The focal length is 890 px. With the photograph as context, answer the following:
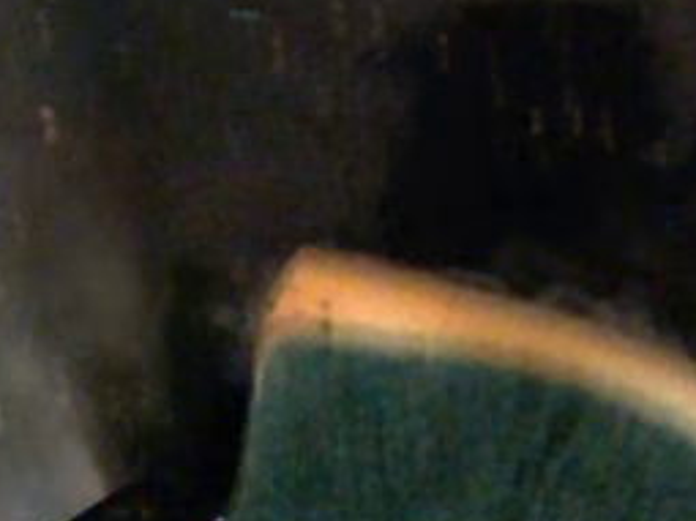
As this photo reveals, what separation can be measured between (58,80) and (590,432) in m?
0.069

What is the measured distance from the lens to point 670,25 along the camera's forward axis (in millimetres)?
92

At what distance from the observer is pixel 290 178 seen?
0.334 ft

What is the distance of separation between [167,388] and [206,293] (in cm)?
1.2

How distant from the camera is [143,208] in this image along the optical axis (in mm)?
105

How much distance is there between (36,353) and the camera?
0.109 m

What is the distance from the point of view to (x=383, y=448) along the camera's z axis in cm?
8.7

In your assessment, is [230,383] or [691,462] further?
[230,383]

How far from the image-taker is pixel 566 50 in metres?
0.094

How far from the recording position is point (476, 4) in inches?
3.74

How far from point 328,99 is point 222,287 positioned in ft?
0.081

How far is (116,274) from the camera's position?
0.106 m

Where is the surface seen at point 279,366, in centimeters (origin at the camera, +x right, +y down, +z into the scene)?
(-0.6, 1.0, 8.9)

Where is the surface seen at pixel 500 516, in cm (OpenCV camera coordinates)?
(1.5, 2.5, 8.6)

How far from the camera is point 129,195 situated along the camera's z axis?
0.105m

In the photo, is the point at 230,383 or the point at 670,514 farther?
the point at 230,383

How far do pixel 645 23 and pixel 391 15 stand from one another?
28 millimetres

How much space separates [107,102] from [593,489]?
6.7cm

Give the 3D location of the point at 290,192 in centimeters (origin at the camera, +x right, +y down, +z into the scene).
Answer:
(-0.6, -0.8, 10.2)
